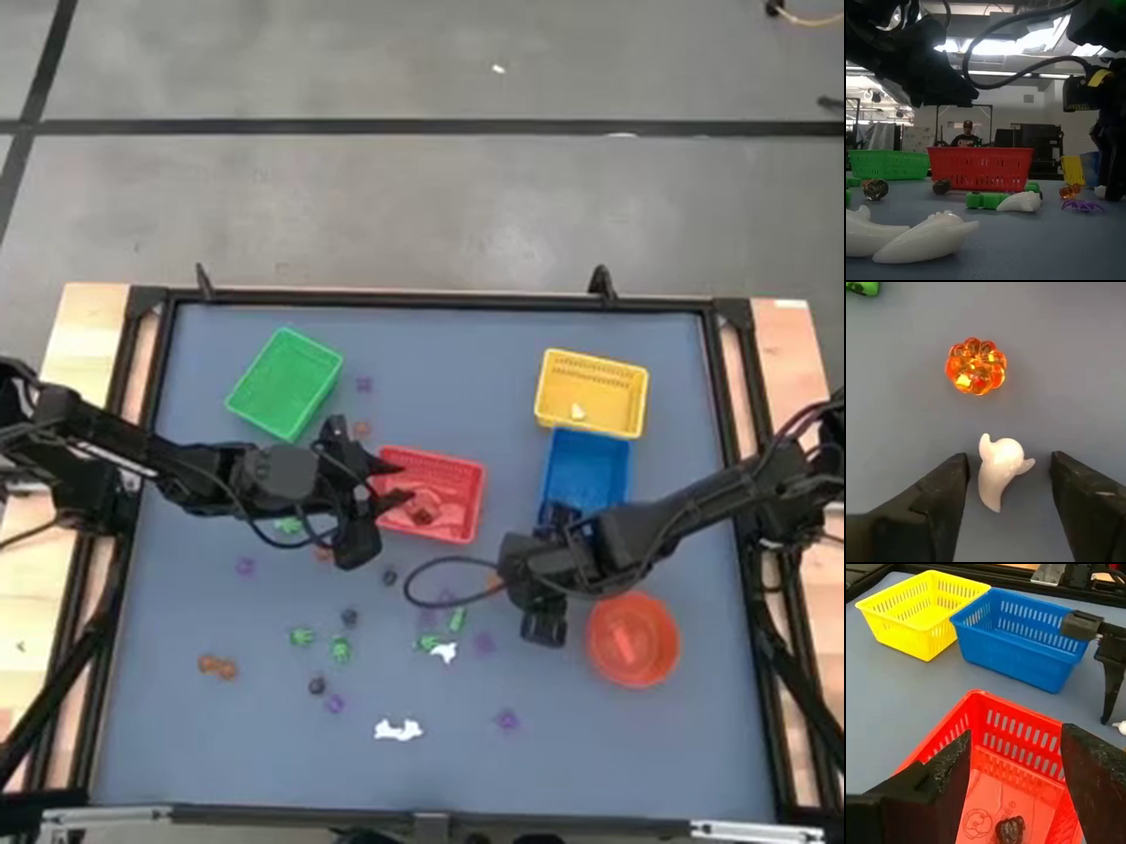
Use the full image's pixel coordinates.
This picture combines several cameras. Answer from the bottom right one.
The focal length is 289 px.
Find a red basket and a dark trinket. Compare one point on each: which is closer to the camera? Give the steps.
Red basket: pixel (1001, 737), depth ≈ 24.7 cm
Dark trinket: pixel (1009, 829), depth ≈ 20.7 cm
Comparison: 20.7 < 24.7
Closer to the camera: dark trinket
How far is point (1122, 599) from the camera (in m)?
0.489
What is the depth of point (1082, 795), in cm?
8.3
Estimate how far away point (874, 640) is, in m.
0.397
